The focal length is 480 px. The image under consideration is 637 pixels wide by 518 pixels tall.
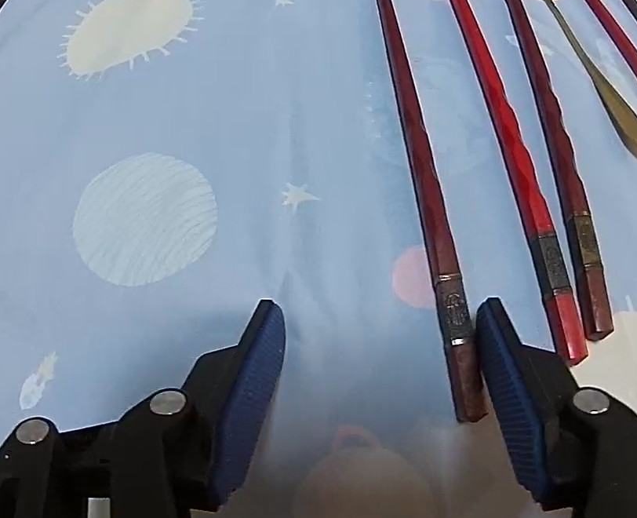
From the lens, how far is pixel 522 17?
17.3 centimetres

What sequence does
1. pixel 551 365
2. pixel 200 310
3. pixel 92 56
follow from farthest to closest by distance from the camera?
1. pixel 92 56
2. pixel 200 310
3. pixel 551 365

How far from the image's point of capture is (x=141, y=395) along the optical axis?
0.408 feet

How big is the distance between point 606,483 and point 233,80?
16.4 cm

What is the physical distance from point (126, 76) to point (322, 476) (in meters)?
0.155

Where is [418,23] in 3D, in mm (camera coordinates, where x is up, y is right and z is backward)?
(95, 40, -177)

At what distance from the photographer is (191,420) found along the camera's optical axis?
0.264ft

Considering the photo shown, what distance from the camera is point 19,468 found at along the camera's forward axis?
0.213ft

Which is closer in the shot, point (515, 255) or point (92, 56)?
point (515, 255)

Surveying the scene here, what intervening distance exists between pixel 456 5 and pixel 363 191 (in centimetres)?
10.1

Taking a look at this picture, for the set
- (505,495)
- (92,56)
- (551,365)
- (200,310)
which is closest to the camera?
(551,365)

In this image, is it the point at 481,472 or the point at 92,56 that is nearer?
the point at 481,472

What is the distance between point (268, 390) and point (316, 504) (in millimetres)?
33

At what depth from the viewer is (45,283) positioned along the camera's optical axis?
5.40 inches

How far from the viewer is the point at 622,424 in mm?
68

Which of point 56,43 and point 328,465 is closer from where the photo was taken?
point 328,465

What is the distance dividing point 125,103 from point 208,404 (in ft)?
0.413

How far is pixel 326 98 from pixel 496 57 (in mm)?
71

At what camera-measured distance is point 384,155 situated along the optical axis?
152 mm

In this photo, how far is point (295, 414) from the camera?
0.122 metres

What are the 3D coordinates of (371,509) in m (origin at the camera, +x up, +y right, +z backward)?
(-0.064, 0.011, -0.111)

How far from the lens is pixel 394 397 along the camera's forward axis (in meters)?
0.122

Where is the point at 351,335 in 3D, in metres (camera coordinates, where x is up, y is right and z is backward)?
(-0.021, 0.009, -0.130)
